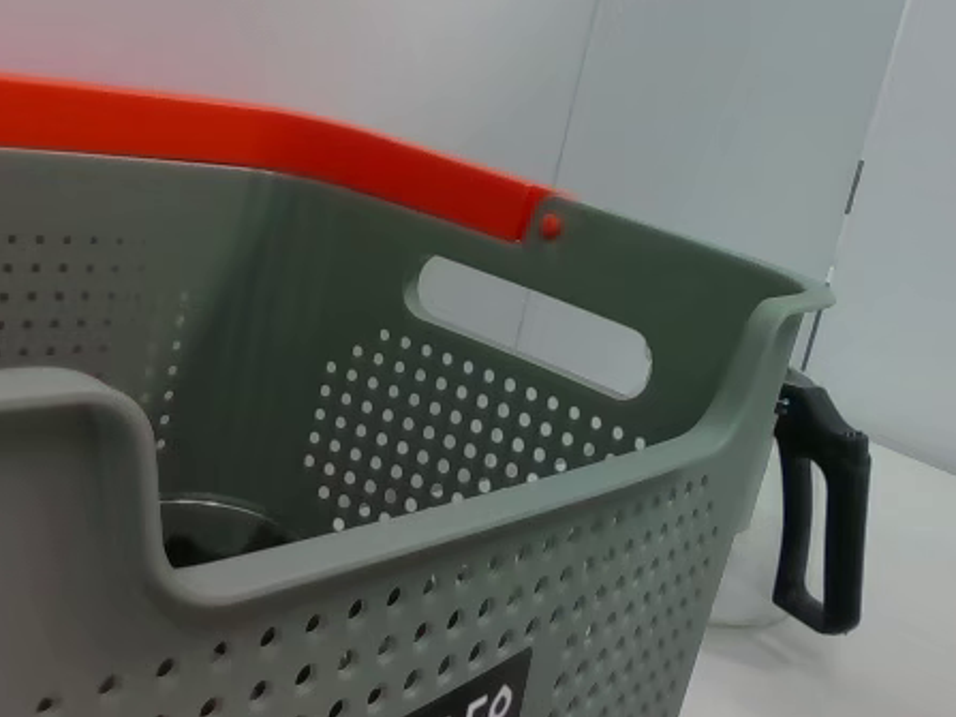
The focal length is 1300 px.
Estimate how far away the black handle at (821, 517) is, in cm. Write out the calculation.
Physical span ≈ 10.9 cm
Edge pixels: (820, 632), (823, 390)
Span in the image = √((823 − 820)² + (632 − 390)²) = 242 px
Depth = focal length × physical span / span in the image = 1300 × 10.9 / 242 = 58.6 cm
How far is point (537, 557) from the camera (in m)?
0.288
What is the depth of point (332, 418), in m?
0.520
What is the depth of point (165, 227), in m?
0.485
